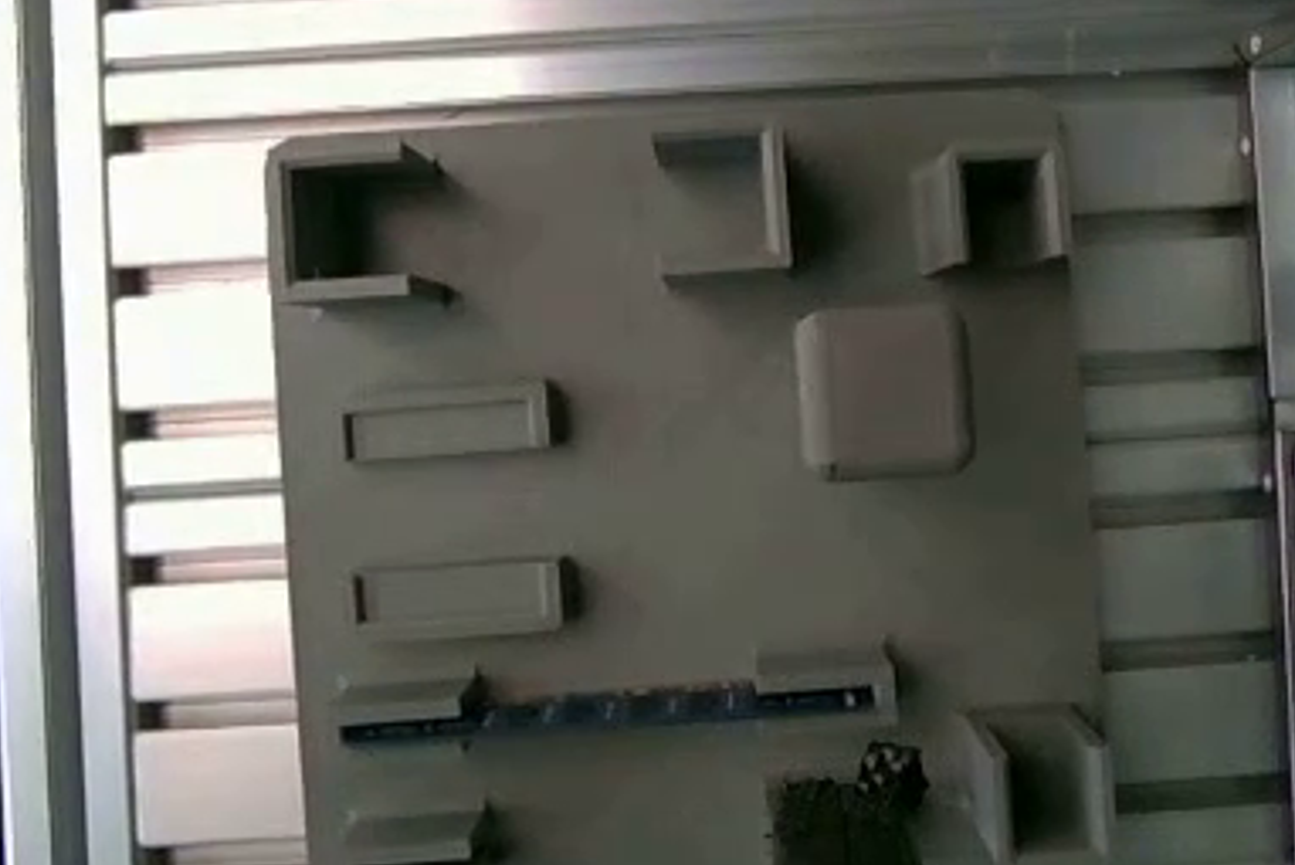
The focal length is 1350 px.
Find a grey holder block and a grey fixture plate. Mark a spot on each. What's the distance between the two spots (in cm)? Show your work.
Grey holder block: at (988, 201), depth ≈ 35.8 cm
Grey fixture plate: at (550, 490), depth ≈ 36.3 cm
Difference across the image ≈ 14.0 cm
Depth difference = 36.3 − 35.8 = 0.5 cm
Distance = √(difference across the image² + depth difference²) = √(14.0² + 0.5²) = 14.0 cm
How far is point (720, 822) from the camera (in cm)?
36.2
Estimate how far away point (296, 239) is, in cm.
33.1
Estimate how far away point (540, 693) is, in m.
0.362
